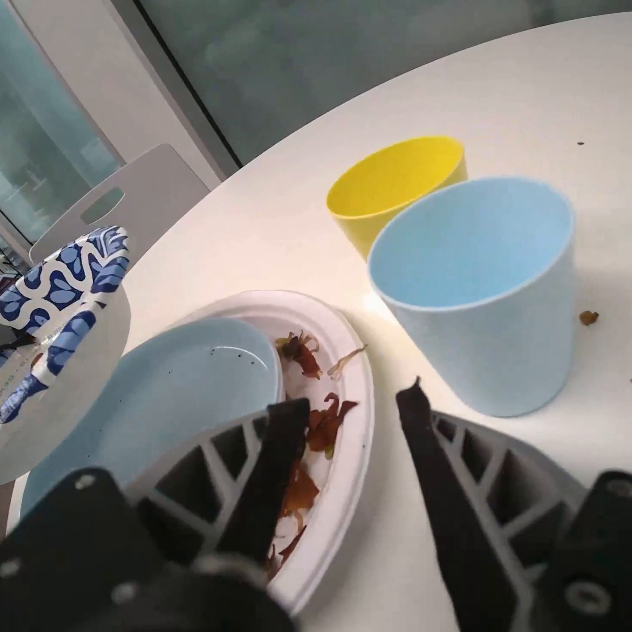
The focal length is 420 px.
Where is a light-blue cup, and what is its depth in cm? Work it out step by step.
Location: (473, 266)
Edges: (471, 180), (471, 407)
Size in pixels = 407 − 180 = 227 px
Actual size ≈ 9.8 cm
Distance from the camera = focal length × actual size ÷ size in pixels = 420 × 9.8 ÷ 227 = 18.1 cm
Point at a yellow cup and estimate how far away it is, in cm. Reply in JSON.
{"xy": [412, 169], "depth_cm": 24.0}
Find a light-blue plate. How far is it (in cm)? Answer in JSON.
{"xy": [207, 372], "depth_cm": 27.1}
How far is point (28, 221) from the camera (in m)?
3.08
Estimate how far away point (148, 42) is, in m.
1.00
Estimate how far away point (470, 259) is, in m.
0.20
